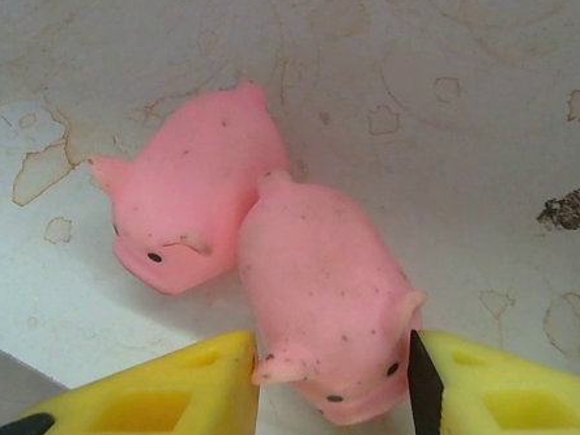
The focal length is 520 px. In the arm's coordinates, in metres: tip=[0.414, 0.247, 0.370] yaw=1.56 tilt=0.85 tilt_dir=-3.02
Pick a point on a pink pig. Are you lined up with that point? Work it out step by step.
Pink pig: pixel (327, 305)
Where the gripper would land if lowered vertically: (333, 357)
Offset right in the image: about 0.000 m
Offset up in the image: about 0.008 m
Image right, in the arm's axes = (cos(yaw), sin(yaw)) = (cos(1.56), sin(1.56)) = (0.011, 1.000)
Image up, in the arm's axes = (-sin(yaw), cos(yaw)) = (-1.000, 0.011)
Move = offset right * image right + offset up * image up = 0.000 * (0.011, 1.000) + 0.008 * (-1.000, 0.011) = (-0.008, 0.000) m
Goal = tip + move = (0.414, 0.247) + (-0.008, 0.000) = (0.406, 0.247) m
Length of the move = sqrt((-0.008)^2 + 0.000^2) = 0.008 m
Lined up (within 0.02 m)? 0.008 < 0.02, so yes
